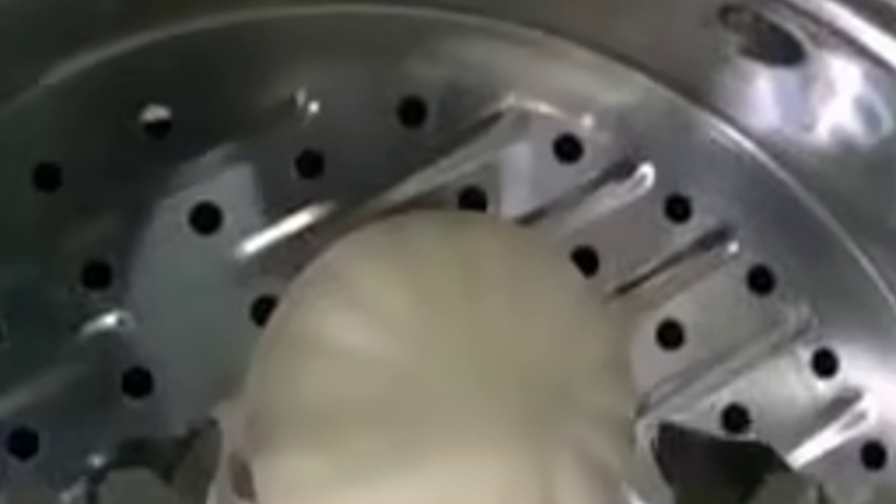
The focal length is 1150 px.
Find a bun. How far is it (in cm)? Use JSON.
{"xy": [411, 421], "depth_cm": 19.8}
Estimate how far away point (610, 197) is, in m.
0.252
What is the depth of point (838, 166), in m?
0.230
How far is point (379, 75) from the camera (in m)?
0.248
